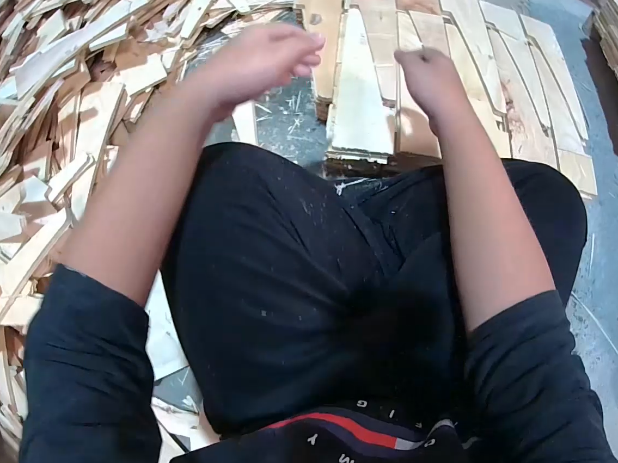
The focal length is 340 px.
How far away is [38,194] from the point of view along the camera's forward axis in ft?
1.559

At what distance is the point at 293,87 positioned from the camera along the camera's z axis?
682 mm

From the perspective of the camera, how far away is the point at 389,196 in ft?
1.410

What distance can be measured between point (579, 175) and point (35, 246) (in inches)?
36.72

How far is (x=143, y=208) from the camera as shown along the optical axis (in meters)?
0.215

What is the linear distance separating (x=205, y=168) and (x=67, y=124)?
0.529m

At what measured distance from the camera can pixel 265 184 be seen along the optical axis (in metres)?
0.290

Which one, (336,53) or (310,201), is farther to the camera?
(336,53)

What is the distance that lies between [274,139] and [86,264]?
50.4 centimetres

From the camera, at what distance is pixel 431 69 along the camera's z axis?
1.004 ft

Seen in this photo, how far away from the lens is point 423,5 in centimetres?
56.2

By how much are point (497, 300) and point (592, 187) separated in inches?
18.28

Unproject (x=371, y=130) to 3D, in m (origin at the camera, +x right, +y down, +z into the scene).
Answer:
(0.098, -0.160, 0.505)

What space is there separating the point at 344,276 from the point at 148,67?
64.0 centimetres

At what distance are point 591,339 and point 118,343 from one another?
31.08 inches

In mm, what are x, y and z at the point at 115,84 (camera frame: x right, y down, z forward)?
(-411, -336, 591)

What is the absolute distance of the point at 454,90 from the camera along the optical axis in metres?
0.294

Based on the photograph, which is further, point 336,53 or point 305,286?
point 336,53

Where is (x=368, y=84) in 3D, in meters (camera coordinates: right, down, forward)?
(0.100, -0.250, 0.524)

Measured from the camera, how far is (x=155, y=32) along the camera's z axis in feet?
2.184
